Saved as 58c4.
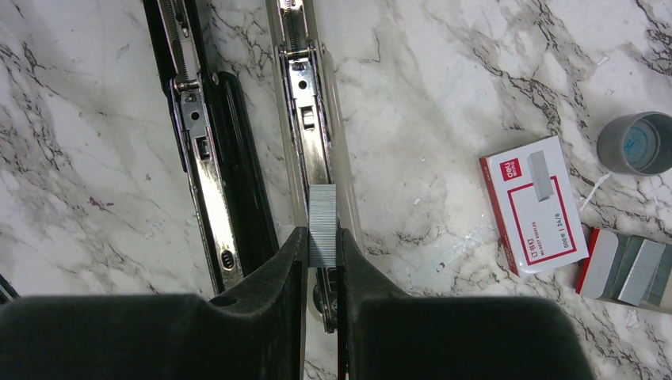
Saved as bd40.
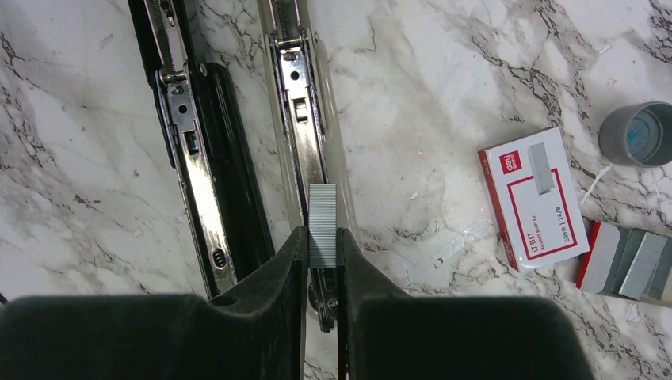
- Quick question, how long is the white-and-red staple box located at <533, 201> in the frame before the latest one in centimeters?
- 6.8 centimeters
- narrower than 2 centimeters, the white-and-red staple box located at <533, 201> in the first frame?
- no
